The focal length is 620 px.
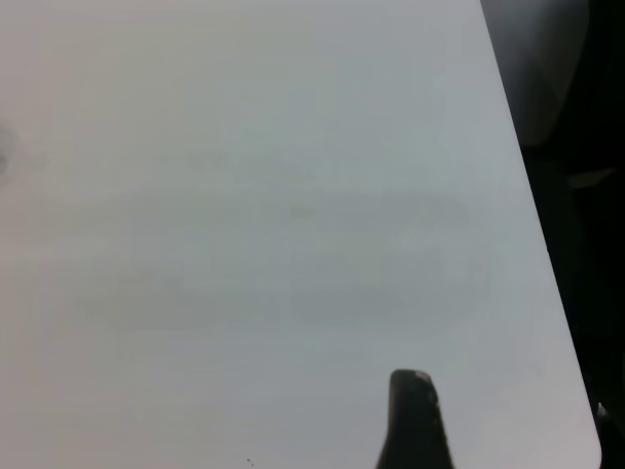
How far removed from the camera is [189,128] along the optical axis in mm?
591

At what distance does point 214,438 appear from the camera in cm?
44.8

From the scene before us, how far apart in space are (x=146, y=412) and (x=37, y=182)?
23.5cm

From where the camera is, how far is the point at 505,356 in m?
0.49

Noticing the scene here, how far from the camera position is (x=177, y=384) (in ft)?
1.53

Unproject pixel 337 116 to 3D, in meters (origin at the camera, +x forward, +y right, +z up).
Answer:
(0.604, 0.024, 0.113)

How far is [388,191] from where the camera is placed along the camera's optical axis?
562 millimetres

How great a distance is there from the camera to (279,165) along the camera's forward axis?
1.881 feet

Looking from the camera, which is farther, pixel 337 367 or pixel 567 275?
pixel 567 275

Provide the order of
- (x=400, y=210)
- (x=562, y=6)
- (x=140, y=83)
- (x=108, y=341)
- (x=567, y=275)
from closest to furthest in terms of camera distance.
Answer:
(x=108, y=341) → (x=400, y=210) → (x=140, y=83) → (x=567, y=275) → (x=562, y=6)

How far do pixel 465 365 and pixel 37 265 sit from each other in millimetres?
351

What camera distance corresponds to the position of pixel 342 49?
649mm

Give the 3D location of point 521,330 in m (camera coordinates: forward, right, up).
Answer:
(0.500, 0.166, -0.077)

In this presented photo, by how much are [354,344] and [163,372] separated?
147 millimetres

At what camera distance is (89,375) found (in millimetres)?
468

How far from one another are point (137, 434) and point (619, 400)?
480mm

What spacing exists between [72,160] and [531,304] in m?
0.42

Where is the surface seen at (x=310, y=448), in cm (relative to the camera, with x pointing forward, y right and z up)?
(44.7, -0.1, -15.3)

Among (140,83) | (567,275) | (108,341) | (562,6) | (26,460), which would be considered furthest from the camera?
(562,6)

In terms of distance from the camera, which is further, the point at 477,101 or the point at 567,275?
the point at 567,275

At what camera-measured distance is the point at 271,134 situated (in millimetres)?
591

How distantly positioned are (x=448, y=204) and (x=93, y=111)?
34.3cm

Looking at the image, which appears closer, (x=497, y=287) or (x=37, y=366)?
(x=37, y=366)
